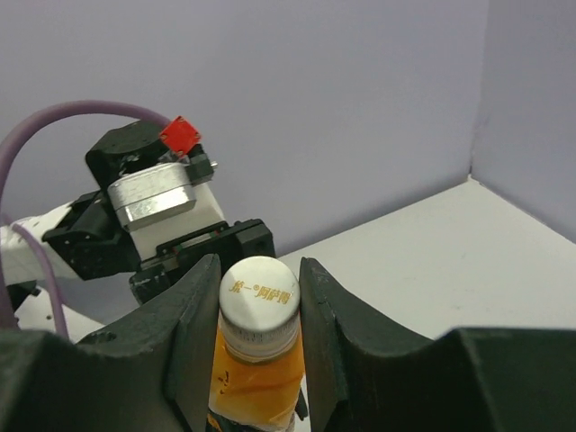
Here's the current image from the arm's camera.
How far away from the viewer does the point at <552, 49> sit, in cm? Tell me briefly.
The estimated depth of the point at <552, 49> from the camera is 67.8 centimetres.
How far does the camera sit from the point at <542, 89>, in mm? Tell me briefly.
The distance from the camera to the point at <542, 89> is 723 millimetres.
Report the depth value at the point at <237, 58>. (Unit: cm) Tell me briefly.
Seen from the camera, the point at <237, 58> lies at a depth of 61.8 centimetres.
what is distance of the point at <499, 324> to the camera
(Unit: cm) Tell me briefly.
The point at <499, 324> is at a depth of 66.6 centimetres.
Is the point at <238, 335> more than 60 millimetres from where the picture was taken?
yes
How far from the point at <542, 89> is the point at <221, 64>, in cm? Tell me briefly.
Taking depth into account, the point at <221, 64> and the point at <542, 89> are 57.4 centimetres apart.
